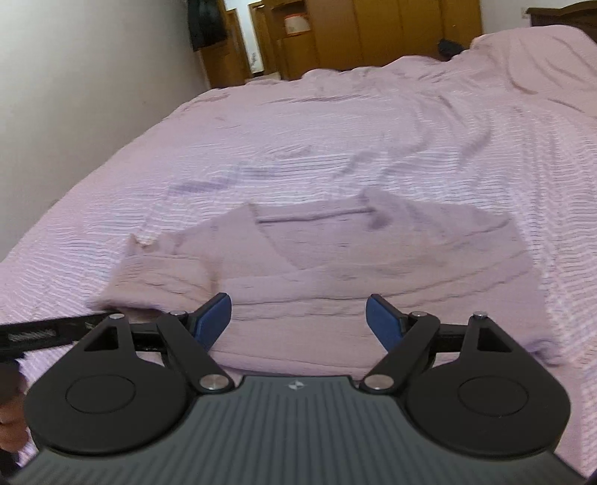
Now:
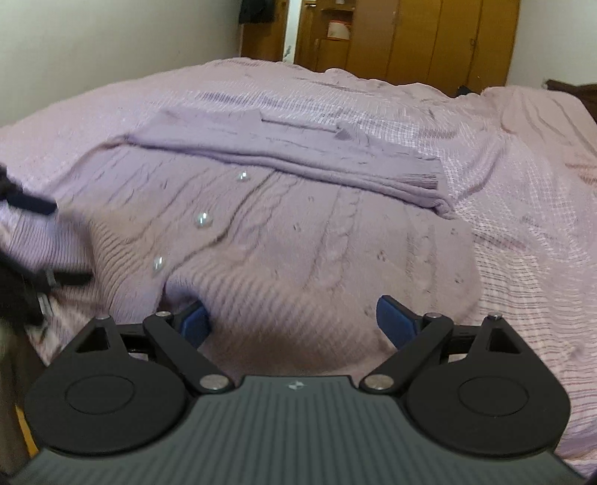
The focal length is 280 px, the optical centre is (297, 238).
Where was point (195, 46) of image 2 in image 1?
[159, 90]
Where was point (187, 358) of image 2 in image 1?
on the gripper
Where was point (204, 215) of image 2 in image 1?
out of view
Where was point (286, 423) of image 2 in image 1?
on the gripper
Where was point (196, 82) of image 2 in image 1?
[162, 157]
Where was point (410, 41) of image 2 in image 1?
[374, 10]
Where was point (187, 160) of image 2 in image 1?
hidden
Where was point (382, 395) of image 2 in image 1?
on the gripper
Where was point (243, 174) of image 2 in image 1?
hidden
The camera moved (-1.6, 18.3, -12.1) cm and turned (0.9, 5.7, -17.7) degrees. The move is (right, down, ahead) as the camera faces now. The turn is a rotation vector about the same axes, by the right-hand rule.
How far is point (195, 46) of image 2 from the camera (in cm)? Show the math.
In image 1: (159, 90)
Lens distortion: too large to triangulate
Depth by eye ~ 215.1 cm
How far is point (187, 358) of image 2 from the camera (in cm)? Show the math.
In image 1: it moves with the camera, so can't triangulate
Depth by eye ~ 6.6 cm
